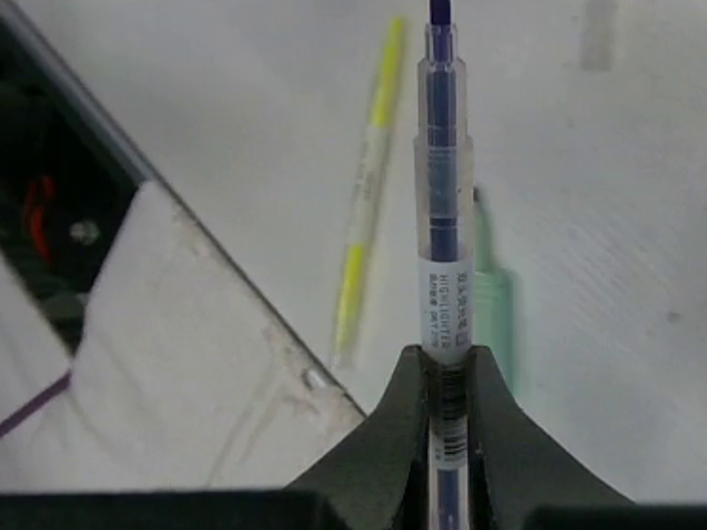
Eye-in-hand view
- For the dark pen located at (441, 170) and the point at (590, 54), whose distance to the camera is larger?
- The point at (590, 54)
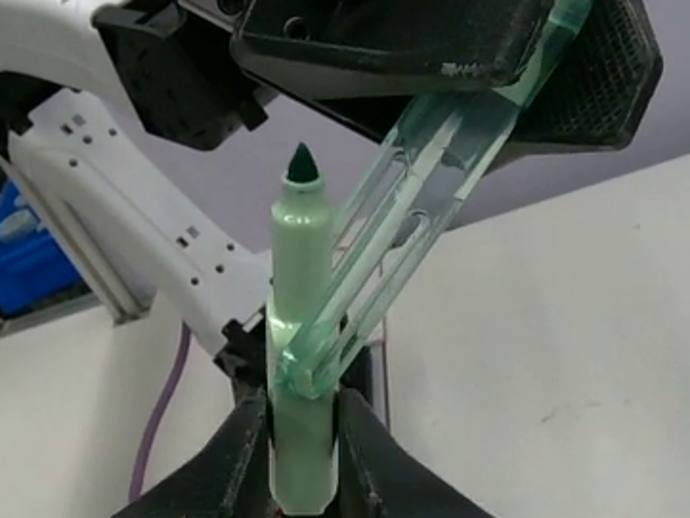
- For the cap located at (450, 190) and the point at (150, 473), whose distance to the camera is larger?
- The point at (150, 473)
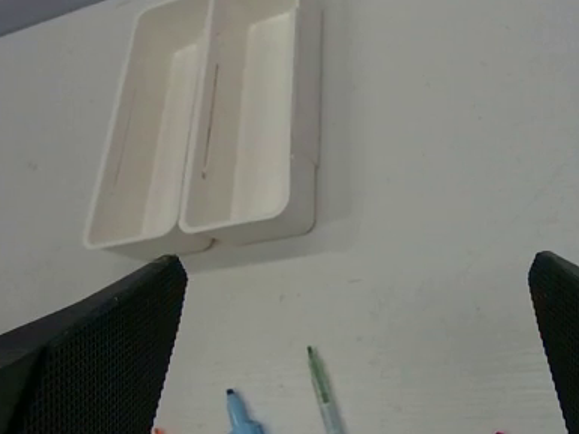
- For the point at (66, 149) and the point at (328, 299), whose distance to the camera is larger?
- The point at (66, 149)
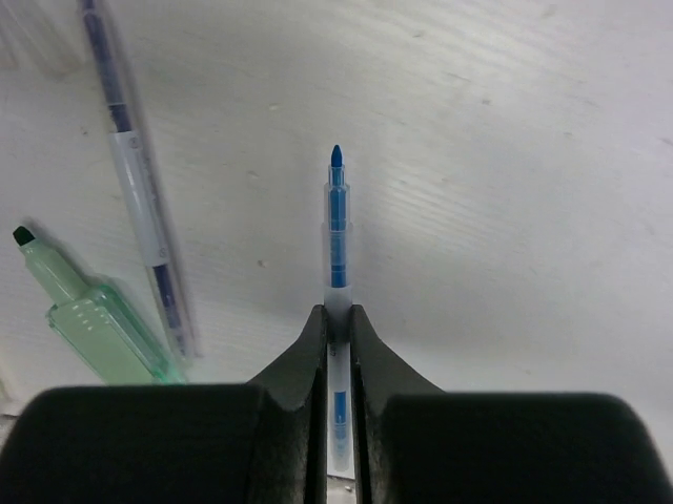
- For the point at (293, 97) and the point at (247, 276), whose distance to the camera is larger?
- The point at (247, 276)
